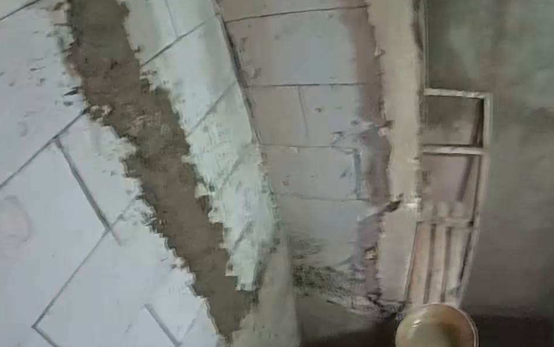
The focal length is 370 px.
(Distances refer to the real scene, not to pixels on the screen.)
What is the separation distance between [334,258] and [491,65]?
1.411 meters

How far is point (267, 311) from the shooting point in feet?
4.437

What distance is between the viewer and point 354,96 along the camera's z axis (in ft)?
3.088

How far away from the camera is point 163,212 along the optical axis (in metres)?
0.736

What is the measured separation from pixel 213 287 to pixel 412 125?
0.697m

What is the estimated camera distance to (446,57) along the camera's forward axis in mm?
1806

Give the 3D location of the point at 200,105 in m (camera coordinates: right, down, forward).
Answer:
(-0.181, -0.164, 0.852)

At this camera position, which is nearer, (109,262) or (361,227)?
(109,262)

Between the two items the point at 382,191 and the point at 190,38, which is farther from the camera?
the point at 382,191

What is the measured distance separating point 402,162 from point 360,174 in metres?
0.150

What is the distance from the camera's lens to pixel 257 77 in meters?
1.004

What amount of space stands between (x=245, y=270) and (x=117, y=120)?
0.720m

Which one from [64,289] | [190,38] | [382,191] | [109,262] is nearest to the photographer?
[64,289]

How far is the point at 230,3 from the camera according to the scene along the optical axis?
34.74 inches

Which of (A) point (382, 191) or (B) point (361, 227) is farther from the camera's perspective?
(B) point (361, 227)

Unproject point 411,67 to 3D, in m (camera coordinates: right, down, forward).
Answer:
(0.333, -0.255, 0.816)

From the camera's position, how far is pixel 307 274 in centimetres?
151.6

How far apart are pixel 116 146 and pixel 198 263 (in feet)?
1.353

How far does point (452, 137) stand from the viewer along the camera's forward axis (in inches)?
77.54

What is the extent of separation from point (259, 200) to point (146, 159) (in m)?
0.597

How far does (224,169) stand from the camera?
0.988m

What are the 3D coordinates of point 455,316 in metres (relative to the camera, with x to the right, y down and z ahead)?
(0.647, 0.482, 1.102)

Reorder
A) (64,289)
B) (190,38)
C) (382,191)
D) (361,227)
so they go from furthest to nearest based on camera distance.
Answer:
(361,227) > (382,191) > (190,38) > (64,289)
